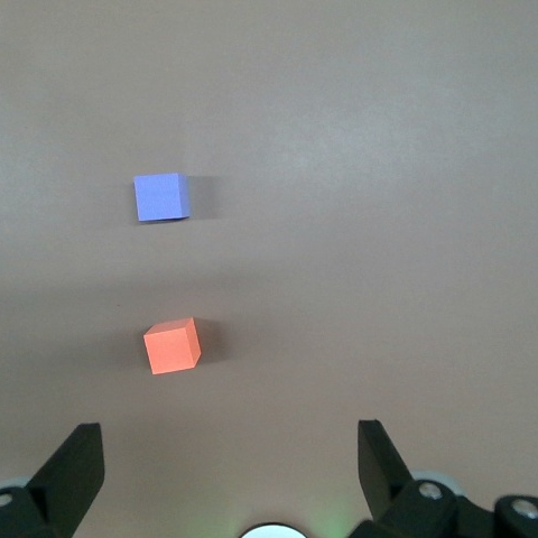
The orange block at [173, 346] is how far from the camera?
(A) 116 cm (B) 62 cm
B
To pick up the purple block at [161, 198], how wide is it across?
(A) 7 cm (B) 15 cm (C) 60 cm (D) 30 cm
A
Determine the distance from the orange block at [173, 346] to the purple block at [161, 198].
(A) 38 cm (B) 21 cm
B
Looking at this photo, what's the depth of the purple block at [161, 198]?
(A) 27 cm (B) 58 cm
B
